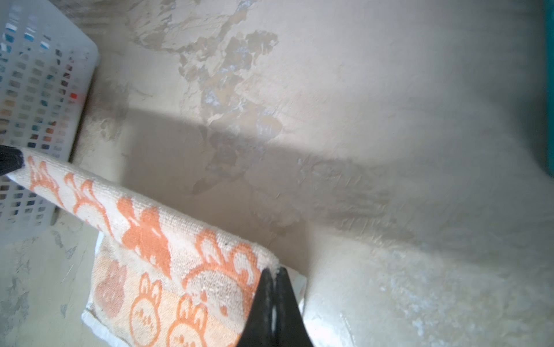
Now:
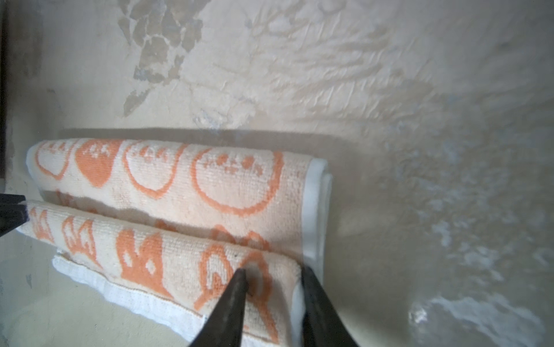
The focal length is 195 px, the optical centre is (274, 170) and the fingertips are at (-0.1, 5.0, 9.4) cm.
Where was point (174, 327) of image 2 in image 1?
out of view
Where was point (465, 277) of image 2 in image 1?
out of view
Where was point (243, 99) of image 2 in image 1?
[292, 209]
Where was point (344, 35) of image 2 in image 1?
[362, 188]
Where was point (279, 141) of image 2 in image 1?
[315, 244]
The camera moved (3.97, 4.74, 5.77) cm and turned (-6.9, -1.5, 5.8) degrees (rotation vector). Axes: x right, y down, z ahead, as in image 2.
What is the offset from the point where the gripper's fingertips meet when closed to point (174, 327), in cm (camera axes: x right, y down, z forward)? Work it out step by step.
Same point in image 1: out of view, so can't triangulate
Estimated depth: about 12.6 cm
Right of the camera: about -6.4 cm
Down from the camera: about 9.4 cm
Offset = (right, down, depth) - fingertips = (-6.4, 9.4, 12.6) - (-0.1, 5.0, 9.4) = (-6.3, 4.4, 3.2) cm
Between the fingers? no
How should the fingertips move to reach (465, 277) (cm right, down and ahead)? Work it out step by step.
Same point in image 1: out of view, so can't triangulate
Estimated depth: about 7.8 cm
Right of the camera: about 7.7 cm
Down from the camera: about 4.0 cm
Offset = (right, down, depth) - fingertips = (7.7, 4.0, 7.8) - (-0.1, 5.0, 9.4) = (7.8, -1.0, -1.6) cm
Between the fingers? no
